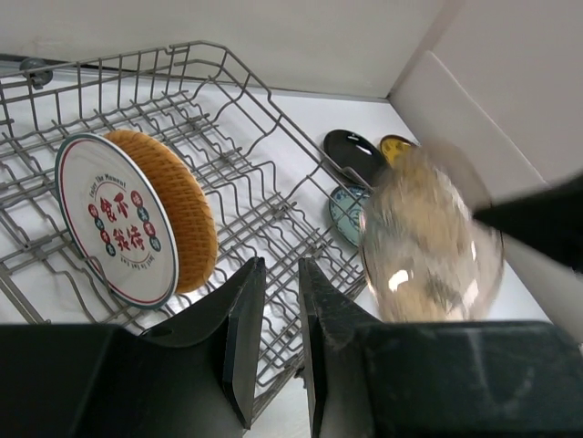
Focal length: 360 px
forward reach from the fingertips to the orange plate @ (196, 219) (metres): 0.12
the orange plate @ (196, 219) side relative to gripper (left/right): left
